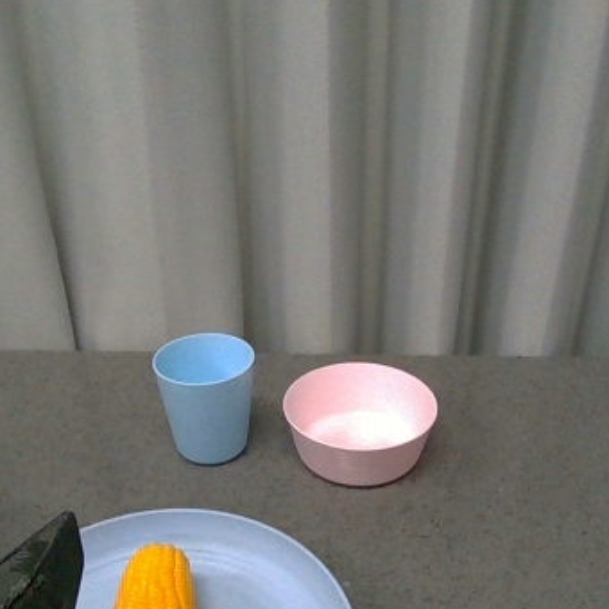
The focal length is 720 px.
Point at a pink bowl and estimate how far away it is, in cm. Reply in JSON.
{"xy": [362, 416], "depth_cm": 61.3}
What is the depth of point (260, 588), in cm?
44.2
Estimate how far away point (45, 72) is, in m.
0.604
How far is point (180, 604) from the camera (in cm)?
39.0
